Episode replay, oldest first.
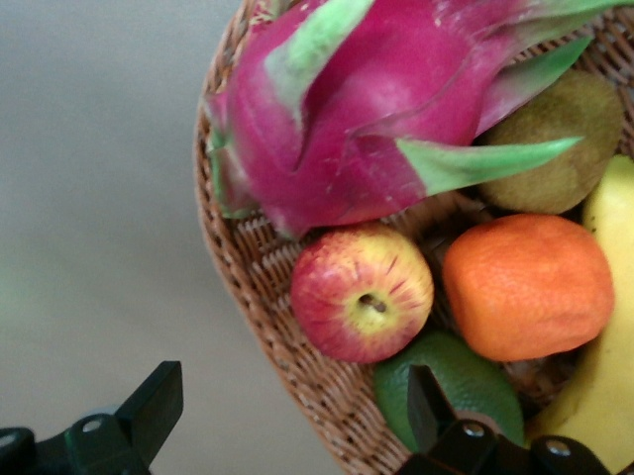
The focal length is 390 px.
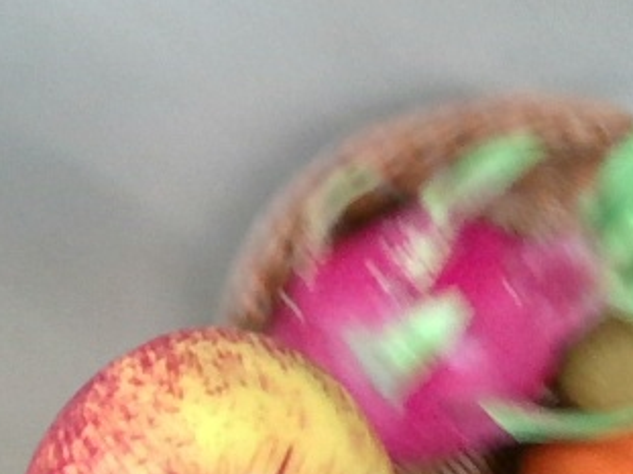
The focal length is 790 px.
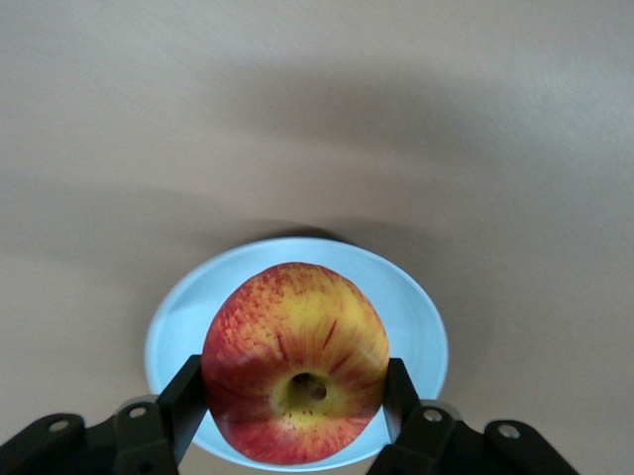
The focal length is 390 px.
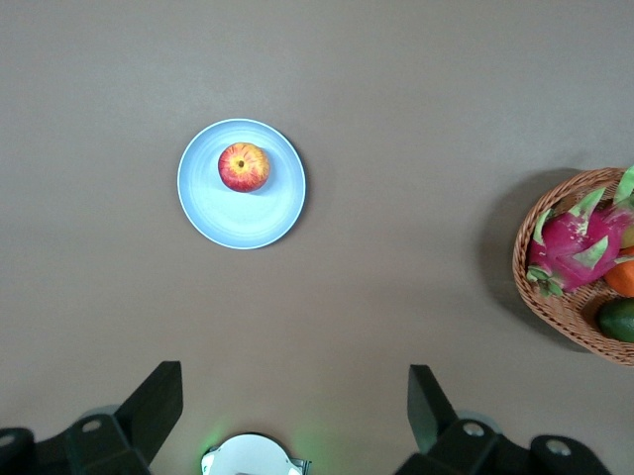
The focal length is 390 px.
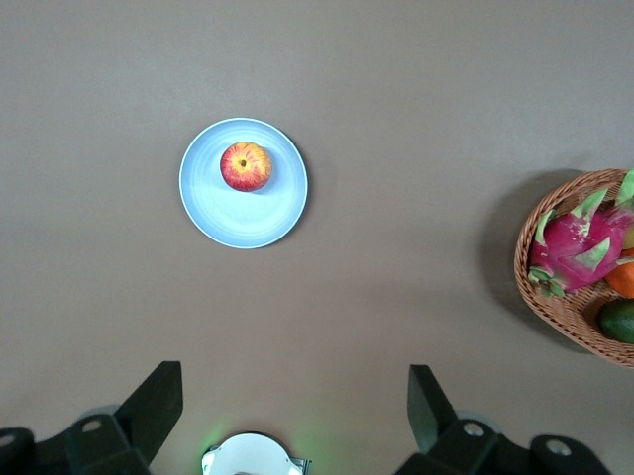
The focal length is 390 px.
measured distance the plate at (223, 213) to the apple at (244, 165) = 4 inches
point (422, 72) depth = 22 inches
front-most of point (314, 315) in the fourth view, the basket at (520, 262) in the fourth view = the basket at (520, 262) in the fourth view
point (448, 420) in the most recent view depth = 4 inches
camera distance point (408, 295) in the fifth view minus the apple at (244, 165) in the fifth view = 4 inches
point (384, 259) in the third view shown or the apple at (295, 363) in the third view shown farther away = point (384, 259) in the third view shown
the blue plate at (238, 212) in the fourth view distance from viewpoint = 24 inches
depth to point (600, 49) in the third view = 8 inches
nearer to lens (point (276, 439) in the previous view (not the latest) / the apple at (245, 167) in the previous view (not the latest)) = the apple at (245, 167) in the previous view (not the latest)
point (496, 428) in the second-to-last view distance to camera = 26 inches
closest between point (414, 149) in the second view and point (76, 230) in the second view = point (414, 149) in the second view
